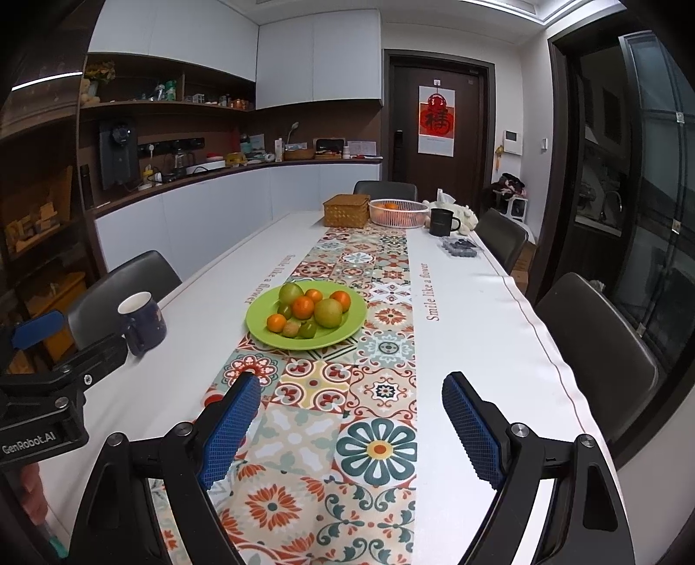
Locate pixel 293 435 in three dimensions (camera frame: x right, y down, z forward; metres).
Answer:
(-0.070, 0.164, 0.288)

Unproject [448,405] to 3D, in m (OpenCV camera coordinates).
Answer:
(0.043, 0.048, 0.108)

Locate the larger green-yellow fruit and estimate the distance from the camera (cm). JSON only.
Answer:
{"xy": [328, 313], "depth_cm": 45.0}

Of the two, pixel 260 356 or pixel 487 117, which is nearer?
pixel 260 356

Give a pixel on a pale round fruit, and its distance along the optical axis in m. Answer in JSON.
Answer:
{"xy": [290, 330], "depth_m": 0.433}

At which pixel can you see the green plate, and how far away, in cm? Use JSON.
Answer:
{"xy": [347, 323], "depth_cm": 46.4}

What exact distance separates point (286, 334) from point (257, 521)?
29.7 centimetres

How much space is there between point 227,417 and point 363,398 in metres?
0.280

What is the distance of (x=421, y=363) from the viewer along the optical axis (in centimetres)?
39.8

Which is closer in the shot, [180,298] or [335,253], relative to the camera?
[180,298]

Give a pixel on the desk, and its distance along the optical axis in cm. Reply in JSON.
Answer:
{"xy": [478, 313], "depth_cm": 51.7}

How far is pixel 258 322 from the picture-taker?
1.523 feet

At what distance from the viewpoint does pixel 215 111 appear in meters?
1.521

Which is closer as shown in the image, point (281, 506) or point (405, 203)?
point (281, 506)

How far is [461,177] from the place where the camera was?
7.203 ft

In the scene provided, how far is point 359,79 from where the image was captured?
1.513 meters

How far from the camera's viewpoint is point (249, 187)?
172.0 cm

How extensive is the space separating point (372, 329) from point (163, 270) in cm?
60.0

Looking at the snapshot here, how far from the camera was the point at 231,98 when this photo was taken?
1.689m

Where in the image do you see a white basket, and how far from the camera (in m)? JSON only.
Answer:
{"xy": [396, 212], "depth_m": 0.993}

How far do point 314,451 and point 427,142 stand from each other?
8.334 ft

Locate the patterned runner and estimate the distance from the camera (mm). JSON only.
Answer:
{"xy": [320, 435], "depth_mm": 291}

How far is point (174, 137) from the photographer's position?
1.308 meters
